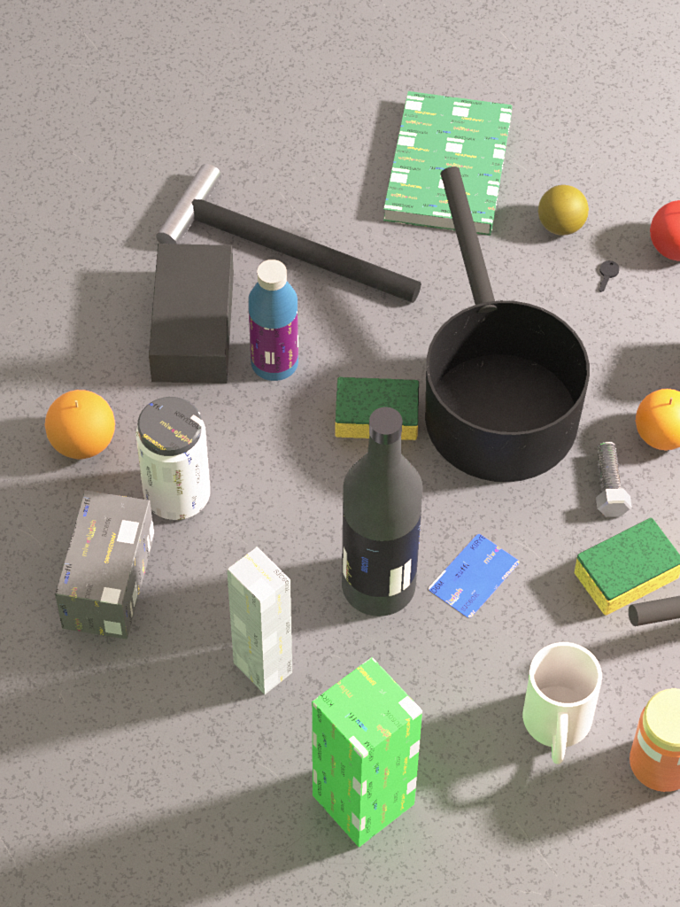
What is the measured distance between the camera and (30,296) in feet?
8.189

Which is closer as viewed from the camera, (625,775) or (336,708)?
(336,708)

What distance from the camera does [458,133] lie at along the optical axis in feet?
8.532

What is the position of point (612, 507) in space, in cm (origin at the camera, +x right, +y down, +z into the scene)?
(28.2, 5.5, 232.7)

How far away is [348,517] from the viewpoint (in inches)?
84.83

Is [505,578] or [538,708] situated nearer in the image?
[538,708]

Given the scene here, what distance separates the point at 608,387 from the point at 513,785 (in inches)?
19.04

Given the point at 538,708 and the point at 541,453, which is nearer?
the point at 538,708

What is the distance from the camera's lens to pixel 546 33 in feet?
8.908

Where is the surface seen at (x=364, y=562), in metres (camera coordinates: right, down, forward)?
(0.024, 0.107, 2.197)

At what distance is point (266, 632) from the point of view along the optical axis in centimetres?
213.1

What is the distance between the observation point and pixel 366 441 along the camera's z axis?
2395 mm

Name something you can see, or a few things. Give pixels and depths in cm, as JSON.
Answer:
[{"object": "box", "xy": [104, 564], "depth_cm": 222.8}, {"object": "hammer", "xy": [274, 238], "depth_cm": 251.3}]

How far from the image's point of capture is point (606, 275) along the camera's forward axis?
2513 mm

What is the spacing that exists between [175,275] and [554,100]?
0.529 metres

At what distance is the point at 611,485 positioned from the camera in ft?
7.677

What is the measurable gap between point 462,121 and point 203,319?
423 millimetres

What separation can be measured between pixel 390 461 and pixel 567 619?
1.033 feet
